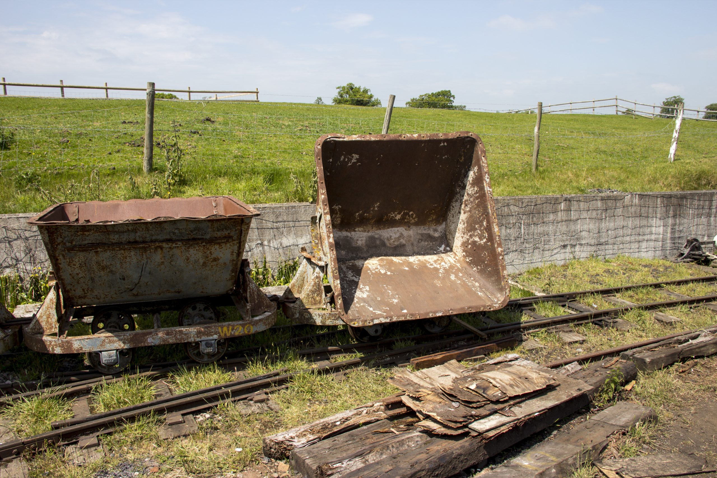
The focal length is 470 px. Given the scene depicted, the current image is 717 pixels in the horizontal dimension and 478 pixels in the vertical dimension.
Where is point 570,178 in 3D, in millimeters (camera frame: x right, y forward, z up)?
(5968, 13172, 1707)

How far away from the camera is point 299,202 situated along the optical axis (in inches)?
331

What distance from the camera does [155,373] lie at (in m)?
4.66

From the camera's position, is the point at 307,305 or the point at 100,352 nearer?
the point at 100,352

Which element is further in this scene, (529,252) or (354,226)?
(529,252)

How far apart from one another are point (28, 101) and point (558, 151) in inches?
986

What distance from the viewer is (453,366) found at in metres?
4.60

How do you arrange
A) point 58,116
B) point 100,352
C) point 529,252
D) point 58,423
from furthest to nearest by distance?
point 58,116 > point 529,252 > point 100,352 > point 58,423

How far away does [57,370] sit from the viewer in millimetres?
4789

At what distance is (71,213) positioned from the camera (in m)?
5.38

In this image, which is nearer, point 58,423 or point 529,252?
point 58,423

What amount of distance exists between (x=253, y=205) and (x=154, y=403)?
13.4 ft

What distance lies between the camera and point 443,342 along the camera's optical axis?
5.66m

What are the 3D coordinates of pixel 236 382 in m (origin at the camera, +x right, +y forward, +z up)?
(-1.19, 4.57, -1.40)

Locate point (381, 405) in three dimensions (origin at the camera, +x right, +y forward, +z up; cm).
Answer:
(20, 398, -141)

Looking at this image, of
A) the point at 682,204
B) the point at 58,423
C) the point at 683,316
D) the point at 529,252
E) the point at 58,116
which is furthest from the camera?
the point at 58,116

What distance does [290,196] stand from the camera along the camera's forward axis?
339 inches

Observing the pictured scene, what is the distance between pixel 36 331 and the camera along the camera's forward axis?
450cm

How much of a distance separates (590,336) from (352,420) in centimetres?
400

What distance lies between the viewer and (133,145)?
38.5 ft

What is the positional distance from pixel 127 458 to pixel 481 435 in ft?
8.71

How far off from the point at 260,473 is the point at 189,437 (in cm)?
75

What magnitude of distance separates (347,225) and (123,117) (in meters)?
15.5
